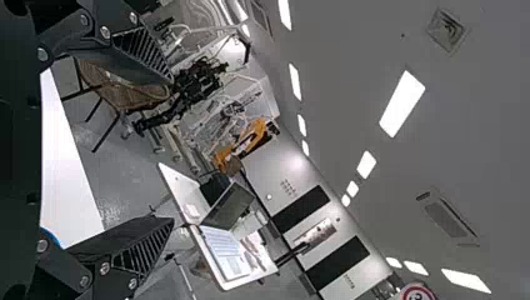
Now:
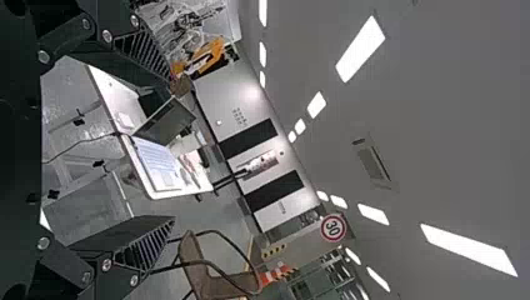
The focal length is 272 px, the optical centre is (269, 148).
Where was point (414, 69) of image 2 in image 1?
[467, 111]
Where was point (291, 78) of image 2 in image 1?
[335, 142]
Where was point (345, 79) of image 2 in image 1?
[392, 134]
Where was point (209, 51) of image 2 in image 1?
[252, 131]
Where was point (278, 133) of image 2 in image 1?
[330, 198]
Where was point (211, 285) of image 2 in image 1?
out of view
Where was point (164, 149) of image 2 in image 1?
[228, 234]
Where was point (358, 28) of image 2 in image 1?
[394, 84]
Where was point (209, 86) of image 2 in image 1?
[255, 163]
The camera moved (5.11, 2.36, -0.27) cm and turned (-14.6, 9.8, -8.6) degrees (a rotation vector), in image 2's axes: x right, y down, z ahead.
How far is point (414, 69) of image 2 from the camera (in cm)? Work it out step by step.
In image 1: (467, 111)
Lens distortion: small
Corrected for the turn = (467, 111) rotated by (14.6, -9.8, 8.6) degrees = (419, 70)
Disparity in x = 419 − 414 = 5 px, too small to triangulate
Estimated depth ≈ 246.4 cm
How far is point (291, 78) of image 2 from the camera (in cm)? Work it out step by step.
In image 1: (335, 142)
Lens distortion: small
Corrected for the turn = (335, 142) rotated by (14.6, -9.8, 8.6) degrees = (294, 79)
Disparity in x = 294 − 291 = 3 px, too small to triangulate
Estimated depth ≈ 614.0 cm
